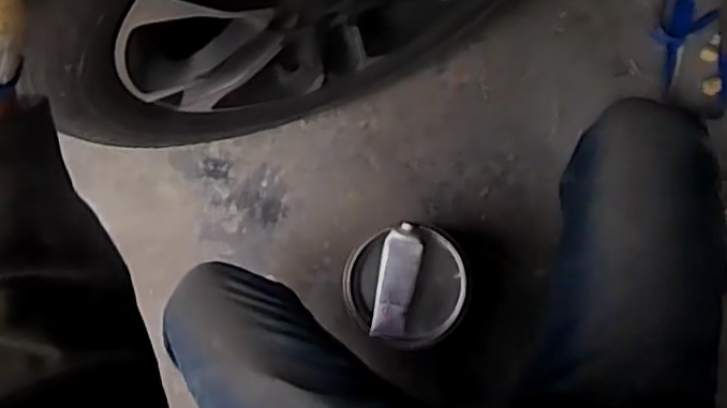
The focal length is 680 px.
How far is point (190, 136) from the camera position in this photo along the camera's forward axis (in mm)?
830

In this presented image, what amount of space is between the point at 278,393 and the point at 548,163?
509 millimetres

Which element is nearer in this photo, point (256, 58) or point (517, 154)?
point (256, 58)

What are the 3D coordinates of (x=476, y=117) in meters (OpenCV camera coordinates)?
(0.162, -0.124, 0.974)

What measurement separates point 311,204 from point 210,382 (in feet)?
1.101

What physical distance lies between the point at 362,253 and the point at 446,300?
11.6 cm

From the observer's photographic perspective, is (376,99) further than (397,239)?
Yes

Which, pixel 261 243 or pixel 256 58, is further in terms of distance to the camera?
pixel 261 243

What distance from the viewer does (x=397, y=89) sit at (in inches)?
39.01

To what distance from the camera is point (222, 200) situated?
1000mm

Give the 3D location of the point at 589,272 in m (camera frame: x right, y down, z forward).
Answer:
(0.221, 0.067, 0.664)

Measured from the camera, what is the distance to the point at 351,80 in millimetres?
903

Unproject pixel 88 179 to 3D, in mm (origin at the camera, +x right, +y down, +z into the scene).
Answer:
(-406, -36, 1015)

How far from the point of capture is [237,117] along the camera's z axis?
862mm

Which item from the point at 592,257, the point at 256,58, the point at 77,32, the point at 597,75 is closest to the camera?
the point at 77,32

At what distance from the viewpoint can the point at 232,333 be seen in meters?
0.732

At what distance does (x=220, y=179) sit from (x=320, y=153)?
15.1 centimetres

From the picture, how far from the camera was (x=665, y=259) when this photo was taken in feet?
2.157

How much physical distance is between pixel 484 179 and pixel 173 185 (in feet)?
1.497

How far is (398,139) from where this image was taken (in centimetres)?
98.2

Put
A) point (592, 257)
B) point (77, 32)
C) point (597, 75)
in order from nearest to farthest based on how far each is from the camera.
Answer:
point (77, 32) < point (592, 257) < point (597, 75)

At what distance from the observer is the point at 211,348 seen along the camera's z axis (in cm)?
73.2

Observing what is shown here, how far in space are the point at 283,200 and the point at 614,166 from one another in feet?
1.581
